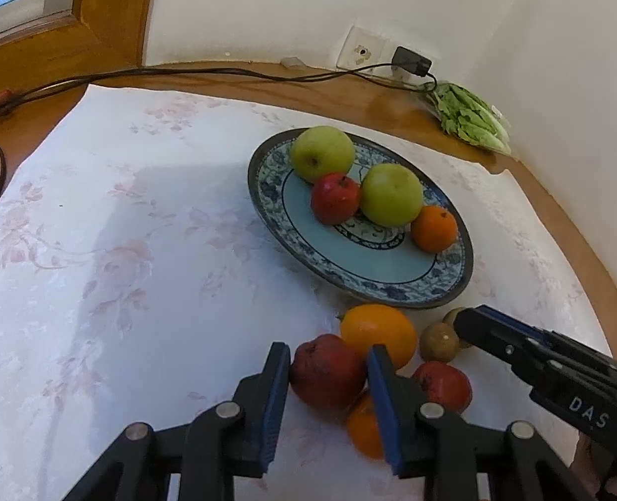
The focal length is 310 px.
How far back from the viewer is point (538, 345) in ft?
0.376

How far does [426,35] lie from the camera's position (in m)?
0.500

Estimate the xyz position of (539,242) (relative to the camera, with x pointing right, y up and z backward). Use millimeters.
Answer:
(297, 16, -318)

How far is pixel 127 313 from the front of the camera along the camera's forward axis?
0.126 m

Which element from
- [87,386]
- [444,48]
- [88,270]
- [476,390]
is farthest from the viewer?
[444,48]

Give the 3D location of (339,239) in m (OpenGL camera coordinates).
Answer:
(0.019, 0.007, -0.195)

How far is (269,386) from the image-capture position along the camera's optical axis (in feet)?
0.290

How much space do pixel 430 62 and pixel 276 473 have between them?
641 mm

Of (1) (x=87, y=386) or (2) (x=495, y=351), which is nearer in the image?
(1) (x=87, y=386)

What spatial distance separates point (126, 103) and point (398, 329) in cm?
30.5

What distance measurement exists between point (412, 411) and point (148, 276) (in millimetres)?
134

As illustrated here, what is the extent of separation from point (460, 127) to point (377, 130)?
222mm

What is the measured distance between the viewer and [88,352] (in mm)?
108

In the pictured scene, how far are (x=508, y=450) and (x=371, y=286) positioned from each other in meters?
0.124

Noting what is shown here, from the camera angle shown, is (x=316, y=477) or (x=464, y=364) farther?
(x=464, y=364)

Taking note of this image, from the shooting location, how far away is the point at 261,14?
1.150 feet

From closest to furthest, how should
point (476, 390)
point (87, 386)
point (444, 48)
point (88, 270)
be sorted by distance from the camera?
point (87, 386), point (88, 270), point (476, 390), point (444, 48)

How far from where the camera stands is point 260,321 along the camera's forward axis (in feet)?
0.482

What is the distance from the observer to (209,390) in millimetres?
118

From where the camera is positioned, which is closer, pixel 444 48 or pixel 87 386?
pixel 87 386

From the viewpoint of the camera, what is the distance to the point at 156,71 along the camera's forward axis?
0.997ft

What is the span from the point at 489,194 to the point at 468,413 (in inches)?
11.96

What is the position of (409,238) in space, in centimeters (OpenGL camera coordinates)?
(7.4, 1.0, -21.9)
